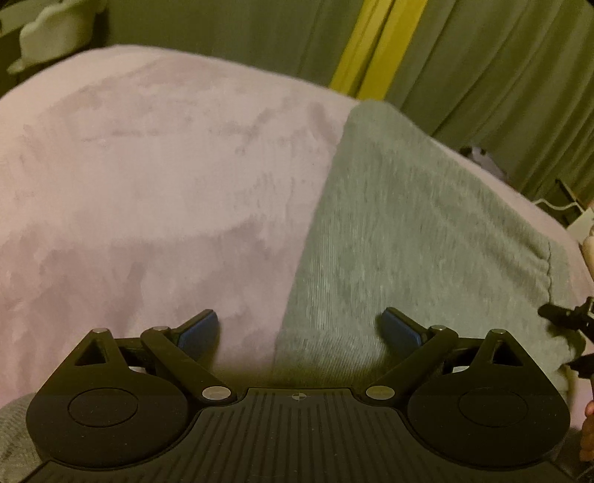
**In this picture, how far from the camera is pixel (x=461, y=154) in m?**
1.111 metres

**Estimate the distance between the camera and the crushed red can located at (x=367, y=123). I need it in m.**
Not in view

**Give me the range from the camera to pixel (x=491, y=110). I need it in m.**
0.928 metres

**Find a pink bed cover and give the pixel.**
(x=148, y=178)

